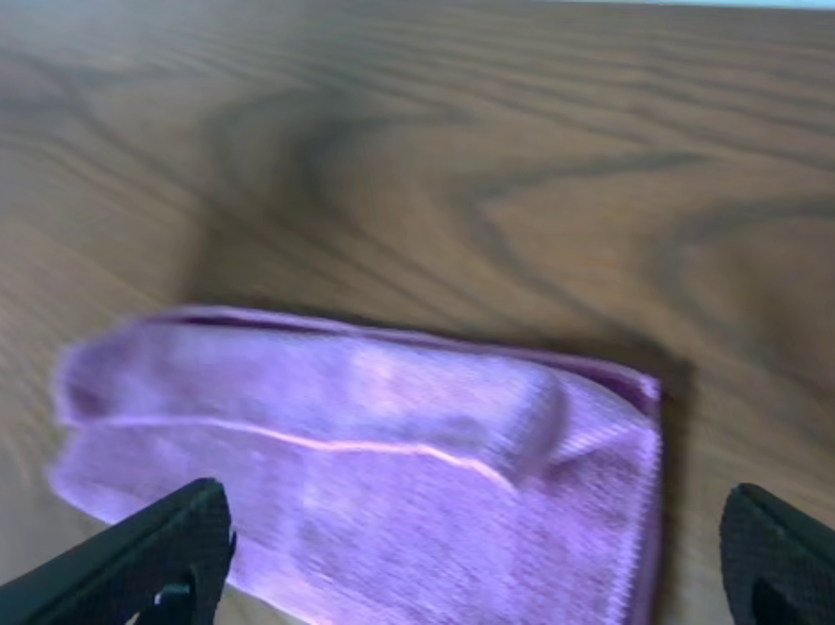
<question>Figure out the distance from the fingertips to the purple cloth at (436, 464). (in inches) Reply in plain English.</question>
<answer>The fingertips are 5.4 inches from the purple cloth at (436, 464).</answer>
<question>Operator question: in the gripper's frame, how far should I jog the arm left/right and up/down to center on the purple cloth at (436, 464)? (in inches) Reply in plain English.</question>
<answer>To center the purple cloth at (436, 464) on the tool axis, the gripper moves 0.5 inches left and 3.1 inches down.</answer>
